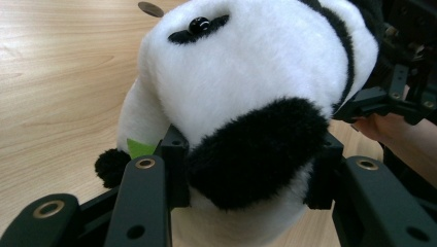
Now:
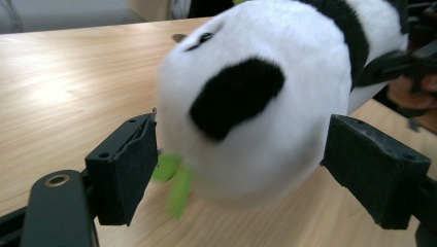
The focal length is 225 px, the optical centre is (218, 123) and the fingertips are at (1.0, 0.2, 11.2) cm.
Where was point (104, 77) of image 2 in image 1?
[51, 38]
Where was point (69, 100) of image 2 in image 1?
[3, 59]
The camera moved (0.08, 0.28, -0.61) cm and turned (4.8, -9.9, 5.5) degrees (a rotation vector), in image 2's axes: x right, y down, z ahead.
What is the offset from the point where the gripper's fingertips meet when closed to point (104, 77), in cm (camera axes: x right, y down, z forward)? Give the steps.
In image 1: (51, 38)
Lens distortion: small
Without the rotation = (51, 38) rotated by (-4.8, 9.9, -5.5) degrees = (102, 79)
Shift in x = 102 − 104 = -2 px, too small to triangulate
Estimated depth ≈ 29.6 cm
Right of the camera ≈ -15.2 cm
Down from the camera ≈ -6.1 cm
From the fingertips = (right, down, depth) − fingertips = (-15.2, -6.1, 29.6) − (1.0, 0.2, 11.2) = (-16.2, -6.3, 18.4) cm
Between the fingers? no
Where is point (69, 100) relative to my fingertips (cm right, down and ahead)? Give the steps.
In image 1: (3, 59)
Lens distortion: small
Without the rotation = (3, 59) rotated by (-4.8, 9.9, -5.5) degrees = (66, 102)
Shift in x = 66 − 69 = -3 px, too small to triangulate
Estimated depth ≈ 25.2 cm
Right of the camera ≈ -16.9 cm
Down from the camera ≈ -2.6 cm
From the fingertips = (right, down, depth) − fingertips = (-16.9, -2.6, 25.2) − (1.0, 0.2, 11.2) = (-17.9, -2.8, 14.0) cm
Between the fingers? no
